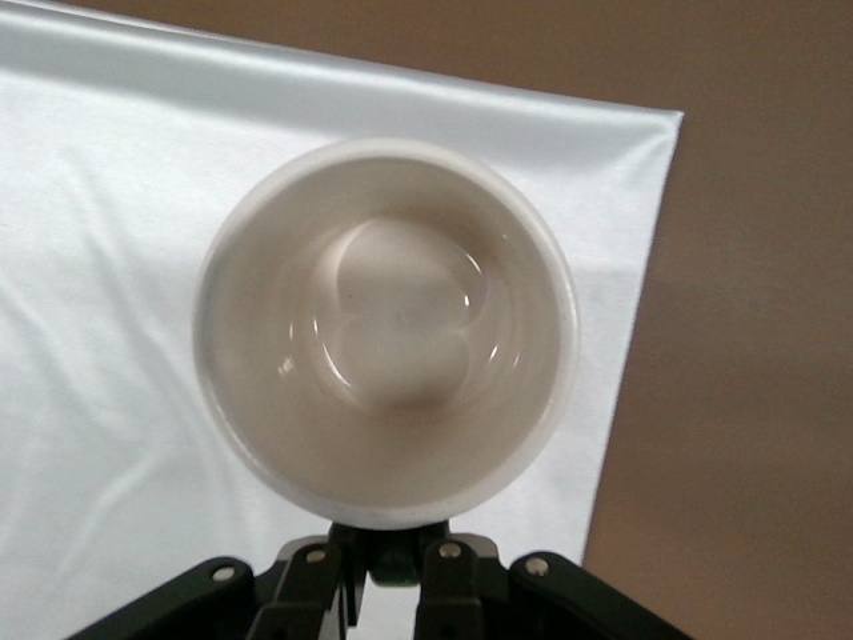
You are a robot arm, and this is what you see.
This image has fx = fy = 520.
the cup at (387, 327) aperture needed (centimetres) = 10.7
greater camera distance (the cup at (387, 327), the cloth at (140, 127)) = cloth
